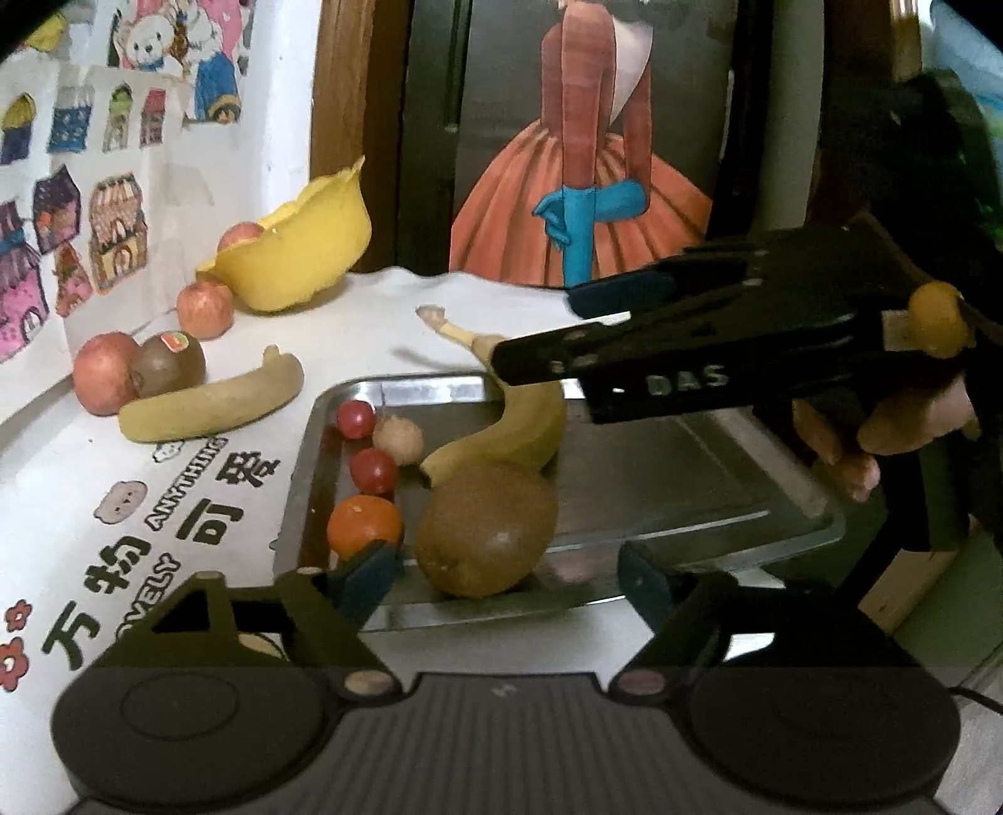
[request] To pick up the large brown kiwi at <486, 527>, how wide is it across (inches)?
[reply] 1.9
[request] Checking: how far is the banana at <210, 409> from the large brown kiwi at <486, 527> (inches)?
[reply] 8.1
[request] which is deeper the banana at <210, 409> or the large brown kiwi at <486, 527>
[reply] banana
